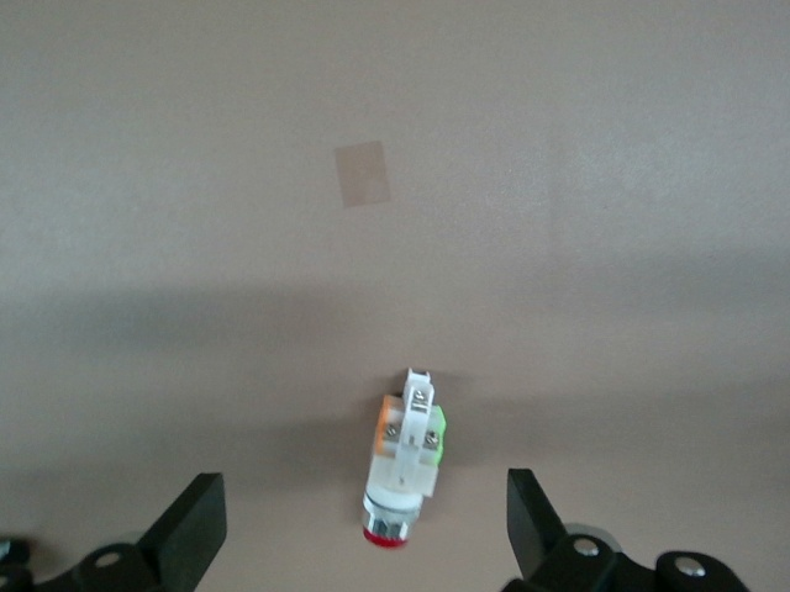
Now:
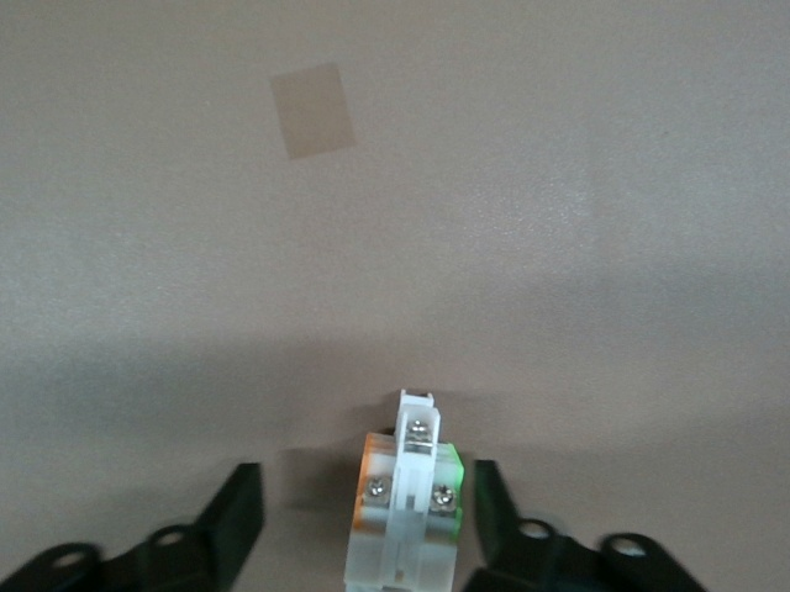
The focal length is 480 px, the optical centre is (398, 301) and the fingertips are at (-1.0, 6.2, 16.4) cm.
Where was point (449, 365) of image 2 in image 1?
[443, 351]
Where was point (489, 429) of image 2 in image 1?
[465, 398]
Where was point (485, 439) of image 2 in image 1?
[462, 404]
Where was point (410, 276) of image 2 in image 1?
[421, 291]
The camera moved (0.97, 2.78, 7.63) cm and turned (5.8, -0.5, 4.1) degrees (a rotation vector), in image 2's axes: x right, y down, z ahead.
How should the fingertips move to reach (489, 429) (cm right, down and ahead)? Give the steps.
Match in image 1: (465, 398)
Lens distortion: small, but there's too little parallax to triangulate reliably
Depth by eye: about 16.5 cm
Right of the camera = (x - centre x) * depth / focal length = (489 - 398) * 16.5 / 480 = 3.1 cm
Down from the camera = (y - centre y) * depth / focal length = (429 - 301) * 16.5 / 480 = 4.4 cm
From the fingertips = (right, down, depth) - fingertips = (3.1, 4.4, 16.5) - (-1.0, 6.2, 16.4) = (4.1, -1.8, 0.1) cm
Between the fingers? maybe
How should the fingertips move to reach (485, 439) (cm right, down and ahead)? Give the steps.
Match in image 1: (462, 404)
Lens distortion: small
With the camera's turn undone = (462, 404) rotated by (-5.8, 0.5, -4.1) degrees = (477, 451)
Parallax in y = 451 - 439 = 12 px
Pixels from centre = 451 - 301 = 150 px
Depth = (focal length * move down - pixels from centre * move ahead) / parallax = (480 * 2.78 - 150 * 7.63) / 12 = (1334.4 - 1144.5) / 12 = 189.9 / 12 = 15.8 cm
Right of the camera = (x - centre x) * depth / focal length = (485 - 398) * 15.8 / 480 = 2.9 cm
Down from the camera = (y - centre y) * depth / focal length = (439 - 301) * 15.8 / 480 = 4.5 cm
From the fingertips = (right, down, depth) - fingertips = (2.9, 4.5, 15.8) - (-1.0, 6.2, 16.4) = (3.9, -1.7, -0.6) cm
Between the fingers? maybe
